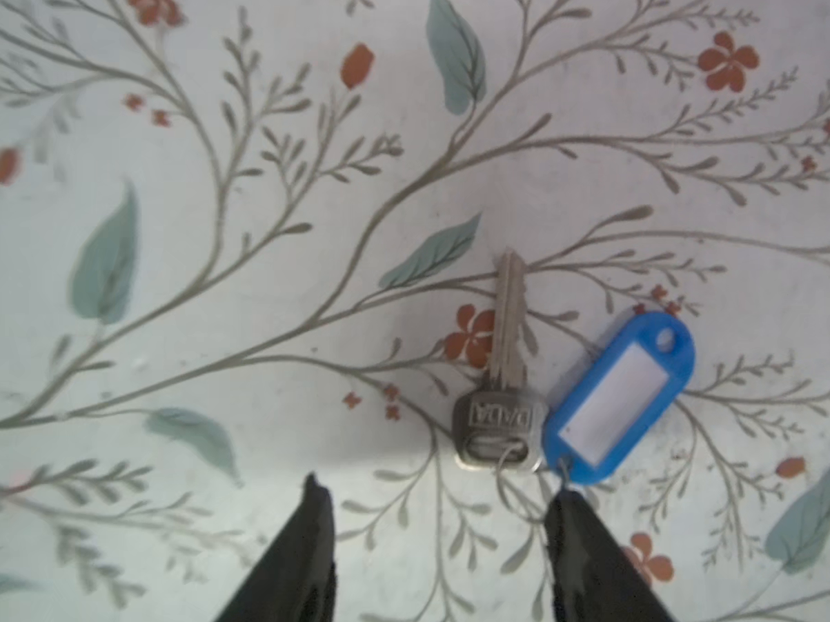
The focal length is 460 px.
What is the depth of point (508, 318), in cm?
11.7
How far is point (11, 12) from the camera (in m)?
0.105
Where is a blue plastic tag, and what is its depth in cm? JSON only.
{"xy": [637, 378], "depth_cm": 12.0}
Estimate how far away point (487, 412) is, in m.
0.118
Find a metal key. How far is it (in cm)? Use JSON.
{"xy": [499, 415], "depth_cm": 11.8}
